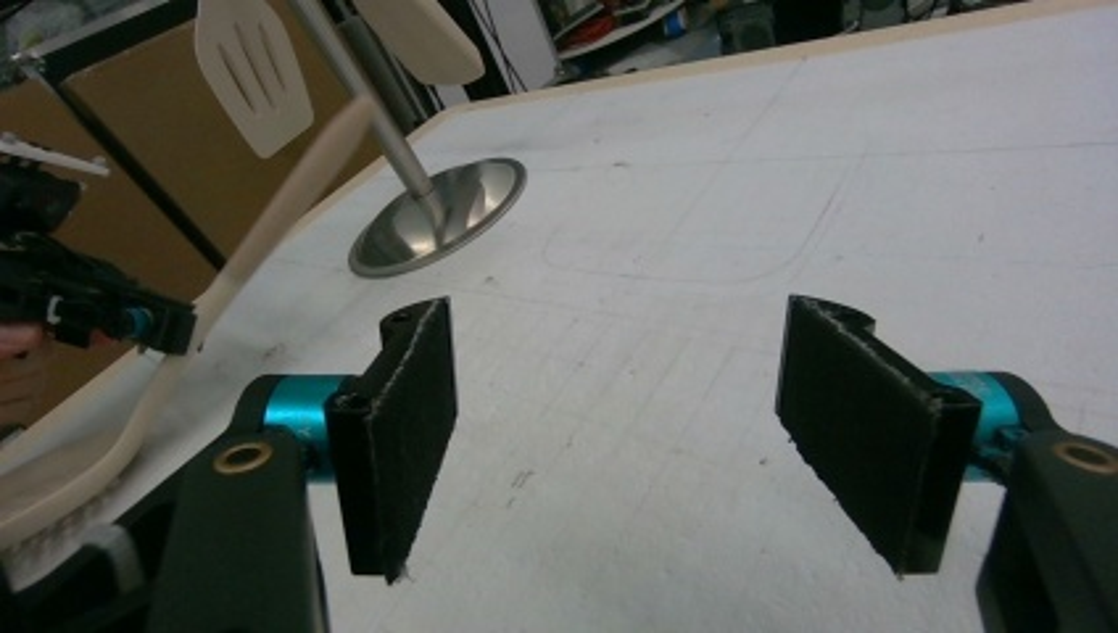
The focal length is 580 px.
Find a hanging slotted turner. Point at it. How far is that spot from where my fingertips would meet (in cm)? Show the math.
Where the fingertips would meet: pixel (605, 348), depth ≈ 11.2 cm
Hanging slotted turner: pixel (249, 59), depth ≈ 36.9 cm
Forward = object depth - fingertip depth = 36.9 - 11.2 = 25.7 cm
Right of the fingertips ≈ -21.0 cm
Down from the fingertips ≈ -17.3 cm
Total distance = sqrt(forward^2 + right^2 + down^2) = sqrt(25.7^2 + (-21.0)^2 + (-17.3)^2) = 37.4 cm
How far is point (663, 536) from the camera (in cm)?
16.9
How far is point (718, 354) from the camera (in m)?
0.21
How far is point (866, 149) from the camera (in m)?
0.27
